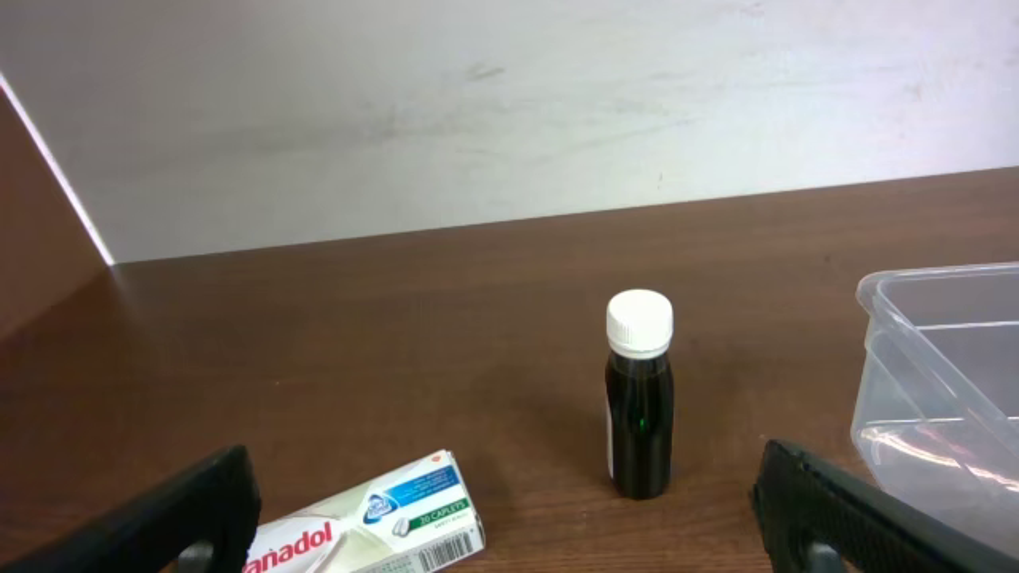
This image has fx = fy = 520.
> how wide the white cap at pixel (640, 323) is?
Around 2.9 cm, I'd say.
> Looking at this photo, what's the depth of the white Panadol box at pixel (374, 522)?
Looks like 25.2 cm.
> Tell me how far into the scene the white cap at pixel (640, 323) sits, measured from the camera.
The white cap at pixel (640, 323) sits about 23.3 cm away.
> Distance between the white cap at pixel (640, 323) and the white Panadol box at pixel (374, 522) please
Looks like 16.1 cm.
